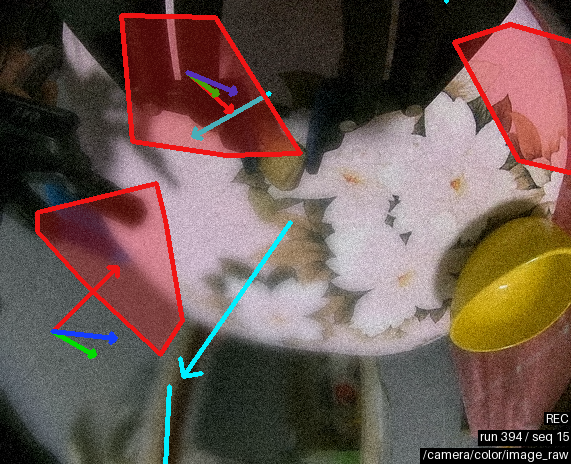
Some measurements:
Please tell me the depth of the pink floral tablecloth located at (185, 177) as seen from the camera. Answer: about 14.1 cm
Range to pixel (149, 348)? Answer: about 68.0 cm
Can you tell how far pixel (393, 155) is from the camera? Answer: about 10.9 cm
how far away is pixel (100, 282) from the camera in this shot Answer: about 56.6 cm
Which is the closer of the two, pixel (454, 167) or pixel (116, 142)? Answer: pixel (454, 167)
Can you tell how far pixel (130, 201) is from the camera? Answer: about 10.0 cm
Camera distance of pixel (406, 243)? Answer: about 14.5 cm
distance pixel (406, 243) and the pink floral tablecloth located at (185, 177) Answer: about 16.7 cm
